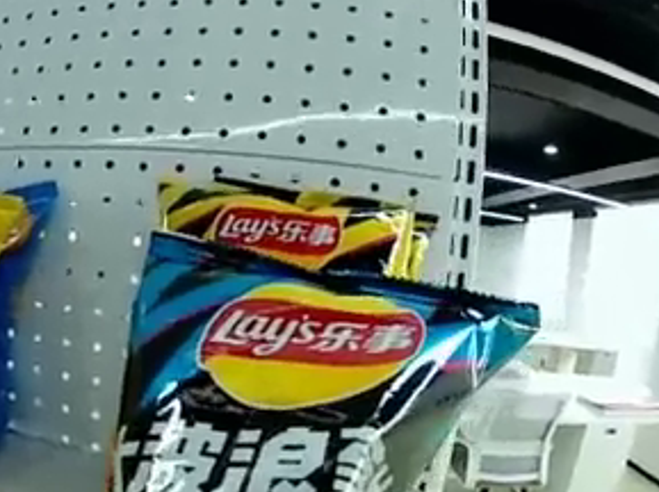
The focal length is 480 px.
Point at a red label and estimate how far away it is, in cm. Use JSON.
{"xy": [247, 226], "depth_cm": 20.2}
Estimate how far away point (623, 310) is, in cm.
365.4
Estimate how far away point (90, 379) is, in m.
0.32
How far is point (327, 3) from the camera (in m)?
0.28
